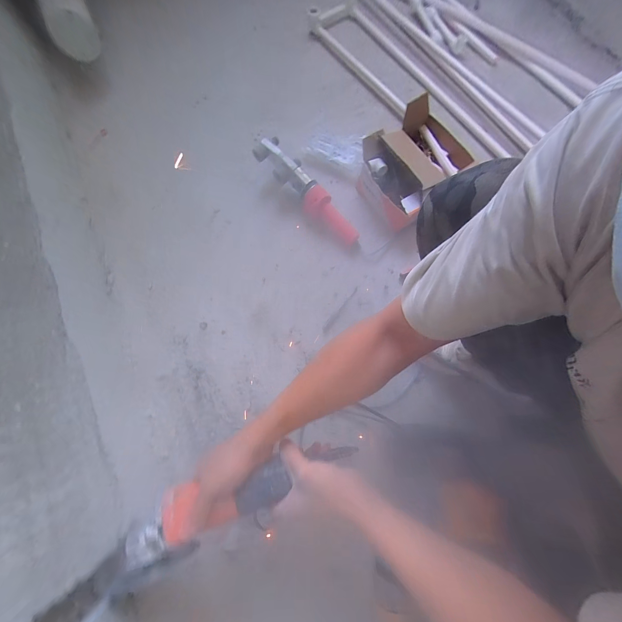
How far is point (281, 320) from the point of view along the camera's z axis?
64.9cm

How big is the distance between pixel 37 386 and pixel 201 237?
0.477m

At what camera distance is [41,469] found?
31.0 cm

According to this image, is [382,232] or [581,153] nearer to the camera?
[581,153]

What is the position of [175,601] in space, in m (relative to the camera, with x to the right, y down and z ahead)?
(-0.208, 0.446, 0.408)

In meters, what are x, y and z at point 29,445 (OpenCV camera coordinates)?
(-0.330, 0.158, 0.311)

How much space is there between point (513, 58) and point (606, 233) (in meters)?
1.123

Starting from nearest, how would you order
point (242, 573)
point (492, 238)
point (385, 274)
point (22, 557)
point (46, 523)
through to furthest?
point (492, 238)
point (22, 557)
point (46, 523)
point (242, 573)
point (385, 274)

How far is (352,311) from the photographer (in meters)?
0.655

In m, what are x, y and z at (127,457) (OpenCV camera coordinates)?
(-0.338, 0.271, 0.491)

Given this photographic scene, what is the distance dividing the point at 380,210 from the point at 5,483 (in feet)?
2.590

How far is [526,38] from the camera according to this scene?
841 millimetres

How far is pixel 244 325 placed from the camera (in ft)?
2.122

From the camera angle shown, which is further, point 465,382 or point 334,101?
point 334,101

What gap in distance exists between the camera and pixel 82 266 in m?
0.581

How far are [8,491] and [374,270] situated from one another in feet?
2.258

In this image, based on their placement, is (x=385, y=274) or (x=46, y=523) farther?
(x=385, y=274)

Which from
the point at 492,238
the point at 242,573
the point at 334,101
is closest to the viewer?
the point at 492,238

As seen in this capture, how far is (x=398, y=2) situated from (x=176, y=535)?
5.308ft

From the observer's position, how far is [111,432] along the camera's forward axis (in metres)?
0.496

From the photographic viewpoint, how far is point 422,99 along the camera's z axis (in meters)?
0.658

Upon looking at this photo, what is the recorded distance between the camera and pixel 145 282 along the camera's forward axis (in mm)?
662

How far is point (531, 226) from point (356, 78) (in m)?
0.898
